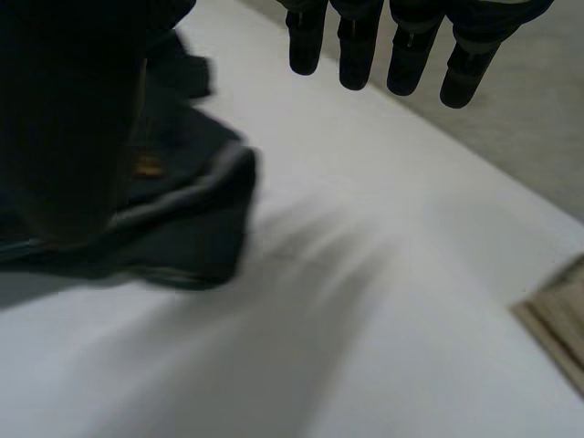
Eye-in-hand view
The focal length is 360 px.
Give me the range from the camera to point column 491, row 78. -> 56.7 cm
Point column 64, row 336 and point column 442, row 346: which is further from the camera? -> point column 442, row 346
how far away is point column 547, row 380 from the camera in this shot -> 25.4 cm
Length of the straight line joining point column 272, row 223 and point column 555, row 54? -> 52.3 cm
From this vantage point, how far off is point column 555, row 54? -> 51.4 cm
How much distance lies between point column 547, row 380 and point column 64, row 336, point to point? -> 30.8 cm
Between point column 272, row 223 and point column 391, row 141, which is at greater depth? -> point column 391, row 141
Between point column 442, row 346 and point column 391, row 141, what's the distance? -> 32.2 cm
